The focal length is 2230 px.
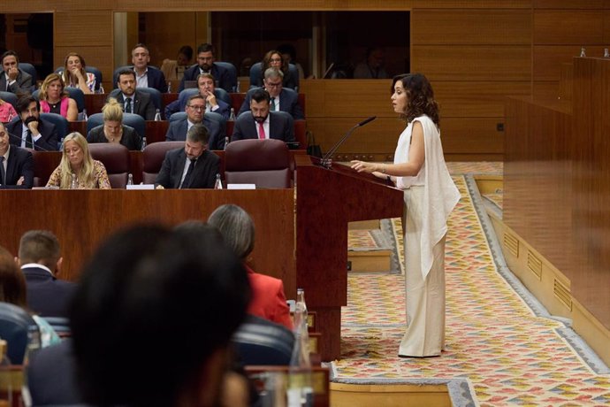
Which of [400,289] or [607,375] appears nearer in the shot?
[607,375]

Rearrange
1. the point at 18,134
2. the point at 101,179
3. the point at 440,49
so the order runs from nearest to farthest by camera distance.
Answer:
the point at 101,179 < the point at 18,134 < the point at 440,49

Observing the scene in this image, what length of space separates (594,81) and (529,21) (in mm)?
12981

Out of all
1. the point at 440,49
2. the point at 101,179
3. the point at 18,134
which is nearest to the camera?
the point at 101,179

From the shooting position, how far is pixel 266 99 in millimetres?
17872

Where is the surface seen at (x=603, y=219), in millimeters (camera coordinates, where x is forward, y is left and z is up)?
(11220, -1501, -82)

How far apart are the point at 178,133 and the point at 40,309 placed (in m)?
10.4

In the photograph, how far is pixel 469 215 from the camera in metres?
19.1

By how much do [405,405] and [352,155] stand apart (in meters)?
14.4

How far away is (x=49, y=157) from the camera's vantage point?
578 inches

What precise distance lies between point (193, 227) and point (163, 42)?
22.0 meters

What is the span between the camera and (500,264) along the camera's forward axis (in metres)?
17.2

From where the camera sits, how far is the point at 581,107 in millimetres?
12399

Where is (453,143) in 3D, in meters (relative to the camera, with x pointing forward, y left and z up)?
(24.64, -1.64, 0.66)

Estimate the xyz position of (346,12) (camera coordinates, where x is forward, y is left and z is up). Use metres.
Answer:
(24.62, -0.45, 2.10)

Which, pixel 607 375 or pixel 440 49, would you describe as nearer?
pixel 607 375

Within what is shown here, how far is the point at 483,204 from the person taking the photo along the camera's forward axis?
19.7 m

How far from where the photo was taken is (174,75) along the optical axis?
2471 cm

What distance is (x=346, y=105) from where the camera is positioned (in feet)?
81.2

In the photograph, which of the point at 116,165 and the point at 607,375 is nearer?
the point at 607,375

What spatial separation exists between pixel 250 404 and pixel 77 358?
144cm

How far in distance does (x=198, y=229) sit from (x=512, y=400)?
7428mm

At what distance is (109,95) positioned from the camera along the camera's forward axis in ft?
66.4
